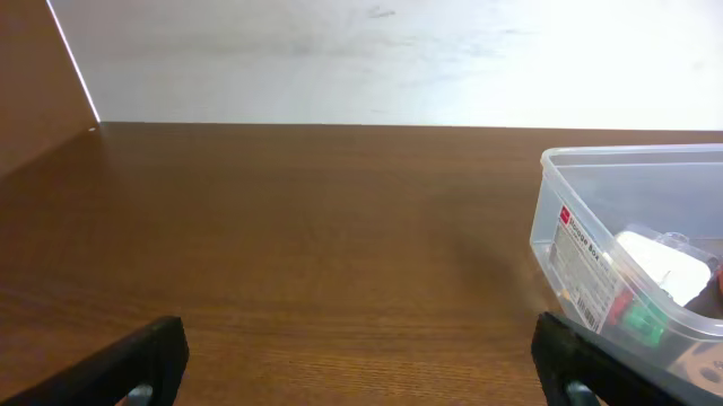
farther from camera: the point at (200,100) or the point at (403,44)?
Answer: point at (200,100)
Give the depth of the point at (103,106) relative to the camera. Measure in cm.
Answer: 66.5
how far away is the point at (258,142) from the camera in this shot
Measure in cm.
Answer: 58.4
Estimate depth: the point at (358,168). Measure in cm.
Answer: 50.5
